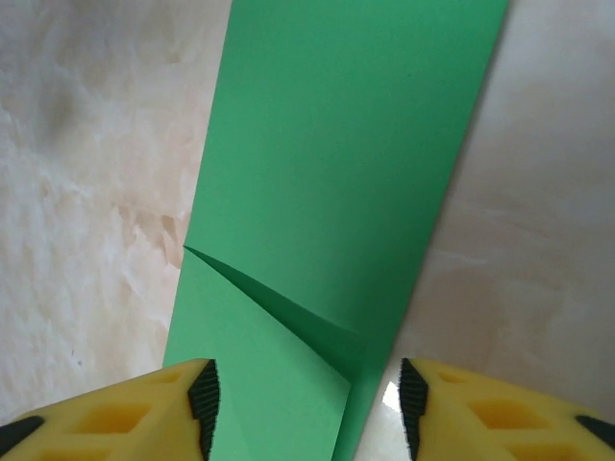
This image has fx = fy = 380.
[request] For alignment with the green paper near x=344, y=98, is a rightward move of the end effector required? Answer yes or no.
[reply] Yes
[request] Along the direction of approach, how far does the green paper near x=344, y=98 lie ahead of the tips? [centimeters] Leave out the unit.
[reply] 4.9
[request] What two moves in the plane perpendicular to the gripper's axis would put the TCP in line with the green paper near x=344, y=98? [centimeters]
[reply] 1.0 right; 6.0 up
